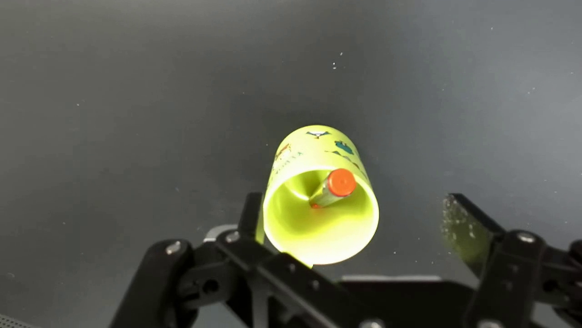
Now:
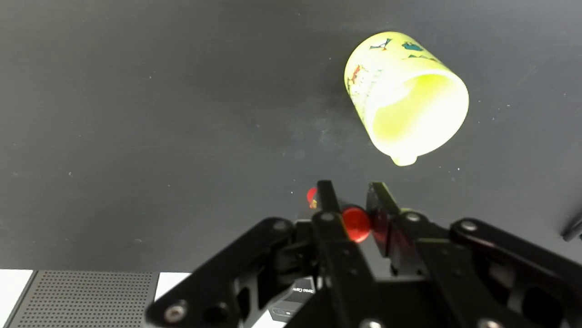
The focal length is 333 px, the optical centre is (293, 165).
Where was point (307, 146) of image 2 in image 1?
[226, 217]
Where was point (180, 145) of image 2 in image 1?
[90, 170]
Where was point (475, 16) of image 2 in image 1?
[423, 138]
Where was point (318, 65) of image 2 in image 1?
[256, 135]
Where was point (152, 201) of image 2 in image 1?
[41, 222]
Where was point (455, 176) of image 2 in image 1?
hidden
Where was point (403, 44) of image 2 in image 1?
[337, 141]
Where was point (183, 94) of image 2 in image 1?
[108, 118]
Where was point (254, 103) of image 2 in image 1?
[180, 152]
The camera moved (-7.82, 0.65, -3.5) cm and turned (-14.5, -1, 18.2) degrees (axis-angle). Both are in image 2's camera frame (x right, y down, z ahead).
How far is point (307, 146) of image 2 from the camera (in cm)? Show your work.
Match in image 1: (226, 217)
Lens distortion: small
Without the rotation = (226, 217) rotated by (14.5, 1, -18.2) degrees = (239, 151)
Shift in x = 239 - 307 = -68 px
Pixels from centre = 239 - 293 = -54 px
Depth = (focal length * move right - pixels from centre * move ahead) / shift = (333 * (-7.82) - (-54) * (-3.5)) / (-68) = (-2604.06 - 189) / (-68) = -2793.06 / (-68) = 41.1 cm
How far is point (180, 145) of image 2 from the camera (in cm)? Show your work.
Match in image 1: (90, 170)
Lens distortion: small
Without the rotation = (90, 170) rotated by (14.5, 1, -18.2) degrees = (95, 149)
Shift in x = 95 - 180 = -85 px
Pixels from centre = 95 - 293 = -198 px
Depth = (focal length * move right - pixels from centre * move ahead) / shift = (333 * (-7.82) - (-198) * (-3.5)) / (-85) = (-2604.06 - 693) / (-85) = -3297.06 / (-85) = 38.8 cm
